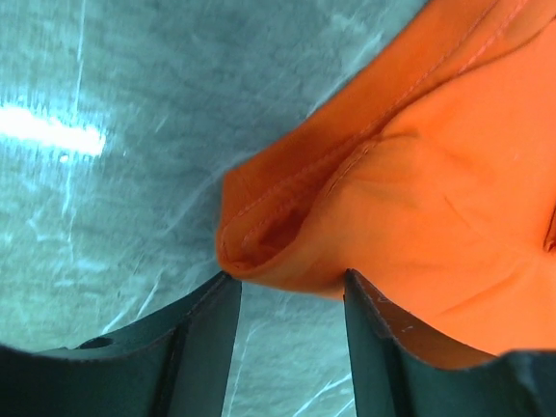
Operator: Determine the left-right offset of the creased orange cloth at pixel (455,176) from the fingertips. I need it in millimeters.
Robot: It's 73mm right.
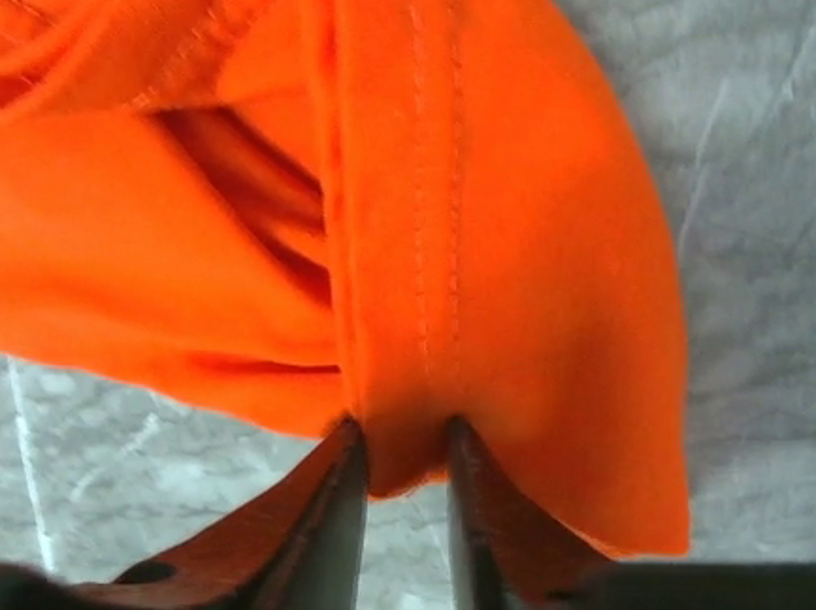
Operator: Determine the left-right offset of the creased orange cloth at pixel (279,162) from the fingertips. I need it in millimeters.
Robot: It's 23mm left.
